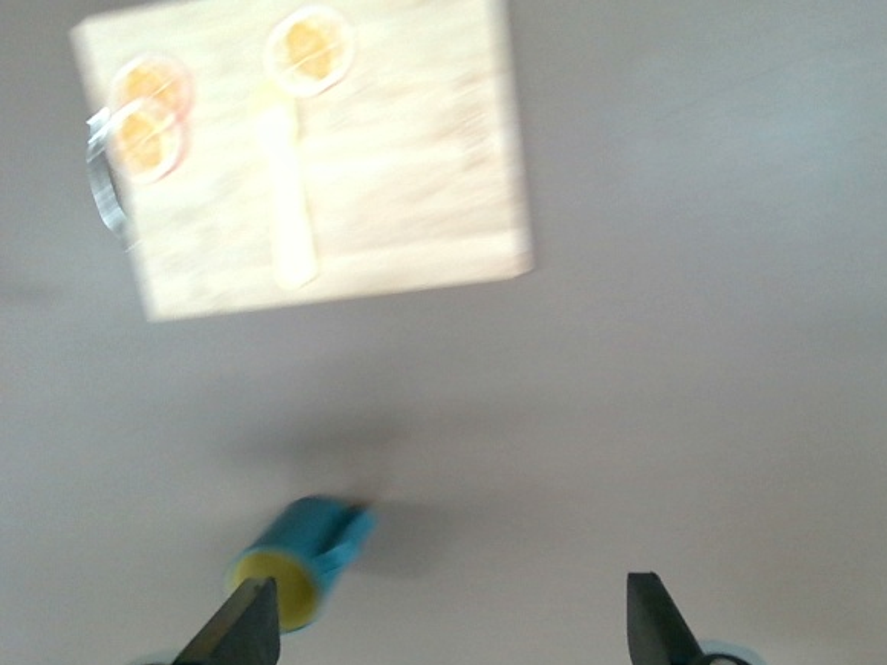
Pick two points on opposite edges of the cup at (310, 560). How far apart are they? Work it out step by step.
Actual span: about 7.4 cm
Endpoints: (266, 530), (337, 578)
Span in the image = sqrt((337 - 266)^2 + (578 - 530)^2) = 86 px
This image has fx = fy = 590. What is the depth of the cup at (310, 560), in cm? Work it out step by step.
Depth = focal length * actual span / span in the image = 590 * 7.4 / 86 = 50.8 cm
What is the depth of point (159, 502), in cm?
58.0
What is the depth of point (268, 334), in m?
0.52
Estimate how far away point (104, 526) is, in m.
0.60
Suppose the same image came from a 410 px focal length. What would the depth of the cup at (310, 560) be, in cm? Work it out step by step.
Depth = focal length * actual span / span in the image = 410 * 7.4 / 86 = 35.3 cm
